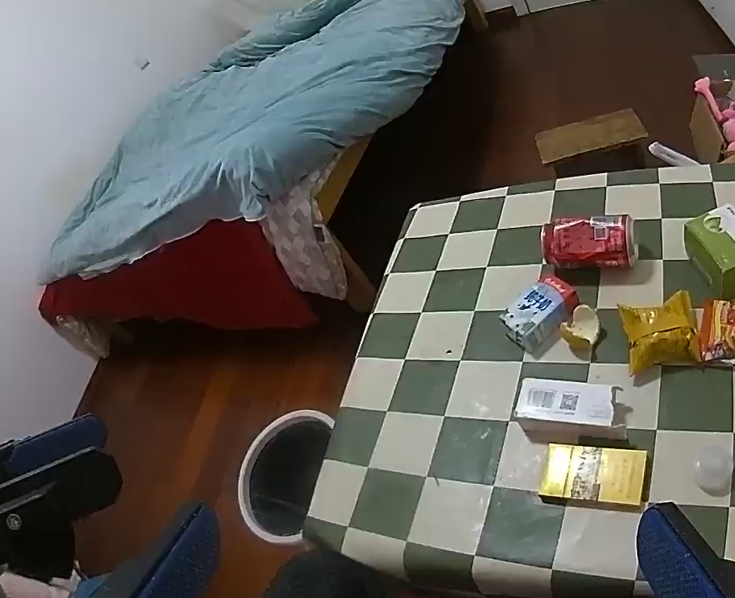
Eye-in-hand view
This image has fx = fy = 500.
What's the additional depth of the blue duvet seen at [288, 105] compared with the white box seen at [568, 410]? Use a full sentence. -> Taking the white box seen at [568, 410] as the reference, the blue duvet seen at [288, 105] is farther away by 68.5 cm.
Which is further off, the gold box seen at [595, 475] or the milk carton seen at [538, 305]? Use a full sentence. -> When the gold box seen at [595, 475] and the milk carton seen at [538, 305] are compared by camera distance, the farther is the milk carton.
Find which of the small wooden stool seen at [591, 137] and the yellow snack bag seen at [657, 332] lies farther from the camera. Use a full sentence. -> Comparing how far the small wooden stool seen at [591, 137] and the yellow snack bag seen at [657, 332] are from the camera, the farther is the small wooden stool.
